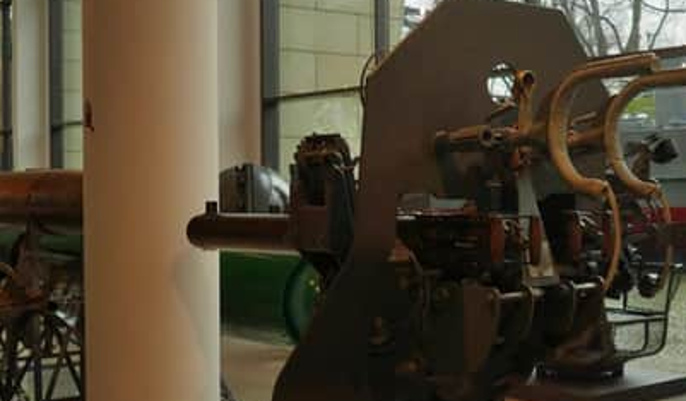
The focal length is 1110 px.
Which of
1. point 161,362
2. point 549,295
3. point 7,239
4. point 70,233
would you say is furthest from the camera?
point 7,239

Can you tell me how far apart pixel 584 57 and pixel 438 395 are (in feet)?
2.66

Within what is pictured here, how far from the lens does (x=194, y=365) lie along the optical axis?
342 centimetres

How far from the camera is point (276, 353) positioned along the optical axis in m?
8.45

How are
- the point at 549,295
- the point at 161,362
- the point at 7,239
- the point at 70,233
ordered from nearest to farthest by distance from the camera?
the point at 549,295
the point at 161,362
the point at 70,233
the point at 7,239

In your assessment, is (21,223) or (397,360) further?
(21,223)

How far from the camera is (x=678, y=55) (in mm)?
6433

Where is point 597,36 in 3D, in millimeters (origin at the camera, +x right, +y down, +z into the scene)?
(1626, -1046, 7041)

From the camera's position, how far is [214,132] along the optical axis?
3.49m

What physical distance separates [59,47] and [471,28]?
12404 mm

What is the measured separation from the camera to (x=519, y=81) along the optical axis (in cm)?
216

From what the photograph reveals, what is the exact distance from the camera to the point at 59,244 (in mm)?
6609

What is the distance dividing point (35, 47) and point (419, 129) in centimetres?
1278

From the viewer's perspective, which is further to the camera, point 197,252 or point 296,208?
point 197,252

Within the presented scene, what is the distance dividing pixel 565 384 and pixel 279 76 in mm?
4983

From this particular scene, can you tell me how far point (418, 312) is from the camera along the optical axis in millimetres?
2153

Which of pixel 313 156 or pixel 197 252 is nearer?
pixel 313 156

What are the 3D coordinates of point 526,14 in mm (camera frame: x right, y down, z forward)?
(392, -397, 2378)

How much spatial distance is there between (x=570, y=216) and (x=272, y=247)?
65cm

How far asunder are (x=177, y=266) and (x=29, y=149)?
11.4m

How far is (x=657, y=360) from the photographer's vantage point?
6.96 meters

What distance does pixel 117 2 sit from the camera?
3373 millimetres

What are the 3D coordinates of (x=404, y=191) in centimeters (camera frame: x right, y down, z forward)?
(12, -2, 222)
